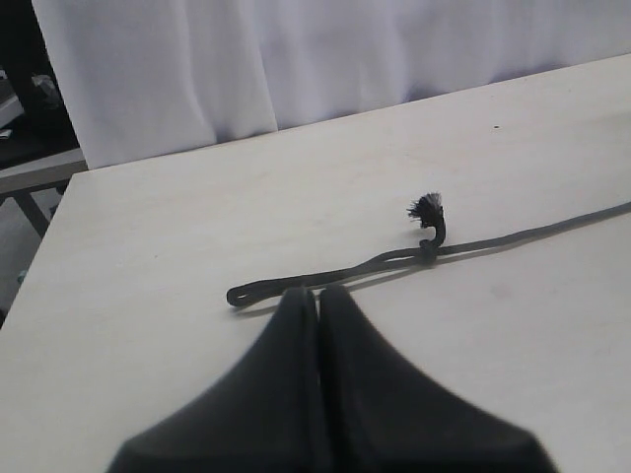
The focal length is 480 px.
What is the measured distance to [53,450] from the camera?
312 millimetres

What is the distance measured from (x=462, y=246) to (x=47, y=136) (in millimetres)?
661

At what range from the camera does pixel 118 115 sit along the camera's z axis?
632mm

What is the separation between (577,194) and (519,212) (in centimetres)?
6.1

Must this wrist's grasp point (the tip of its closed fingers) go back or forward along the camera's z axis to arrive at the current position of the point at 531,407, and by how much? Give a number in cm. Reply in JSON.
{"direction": "forward", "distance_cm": 17.0}

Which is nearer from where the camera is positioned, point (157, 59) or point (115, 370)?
point (115, 370)

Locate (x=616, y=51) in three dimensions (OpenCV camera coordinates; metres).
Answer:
(0.456, -0.245, 0.738)

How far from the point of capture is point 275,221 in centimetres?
49.3

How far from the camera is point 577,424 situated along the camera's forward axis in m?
0.28

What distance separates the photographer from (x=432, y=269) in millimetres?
400

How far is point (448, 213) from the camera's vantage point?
46.2 centimetres

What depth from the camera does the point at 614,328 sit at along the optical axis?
327mm

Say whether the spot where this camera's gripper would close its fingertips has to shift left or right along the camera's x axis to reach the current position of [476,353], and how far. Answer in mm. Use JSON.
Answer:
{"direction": "right", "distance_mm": 107}

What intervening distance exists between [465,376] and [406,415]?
27.6 centimetres

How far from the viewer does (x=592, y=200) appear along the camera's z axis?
446mm

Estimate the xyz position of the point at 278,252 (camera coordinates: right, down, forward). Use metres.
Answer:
(-0.033, 0.036, 0.449)

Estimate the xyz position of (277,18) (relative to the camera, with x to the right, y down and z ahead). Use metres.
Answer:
(-0.046, -0.248, 0.618)

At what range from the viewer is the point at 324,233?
1.519 feet

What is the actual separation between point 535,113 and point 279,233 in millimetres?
369

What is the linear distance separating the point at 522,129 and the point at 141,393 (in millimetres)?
493

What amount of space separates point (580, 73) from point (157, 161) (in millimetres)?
606

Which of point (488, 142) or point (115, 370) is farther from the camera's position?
point (488, 142)

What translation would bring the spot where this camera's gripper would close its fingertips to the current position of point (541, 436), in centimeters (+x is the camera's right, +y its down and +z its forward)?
(12.6, 9.3, 15.5)

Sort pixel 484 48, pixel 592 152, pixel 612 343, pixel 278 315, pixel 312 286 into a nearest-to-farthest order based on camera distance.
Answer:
1. pixel 278 315
2. pixel 612 343
3. pixel 312 286
4. pixel 592 152
5. pixel 484 48

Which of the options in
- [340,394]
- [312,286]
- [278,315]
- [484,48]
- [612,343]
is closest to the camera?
[340,394]

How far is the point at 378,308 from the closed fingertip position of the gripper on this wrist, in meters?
0.26

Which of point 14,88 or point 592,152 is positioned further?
point 14,88
